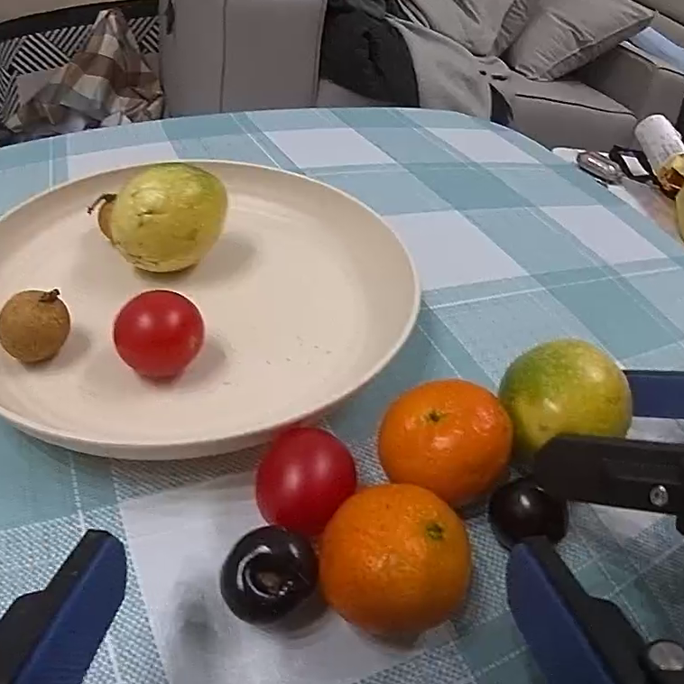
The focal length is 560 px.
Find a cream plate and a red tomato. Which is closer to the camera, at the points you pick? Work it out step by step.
Cream plate: pixel (329, 328), depth ≈ 22.7 cm
Red tomato: pixel (158, 333), depth ≈ 18.0 cm
Compare the depths: 18.0 < 22.7
Closer to the camera: red tomato
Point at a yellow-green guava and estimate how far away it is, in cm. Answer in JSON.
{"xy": [169, 217], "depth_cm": 21.5}
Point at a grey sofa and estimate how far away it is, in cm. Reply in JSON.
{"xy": [246, 41], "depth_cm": 78.4}
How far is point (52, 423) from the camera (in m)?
0.17
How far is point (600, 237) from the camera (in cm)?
33.6
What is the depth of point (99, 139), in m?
0.37
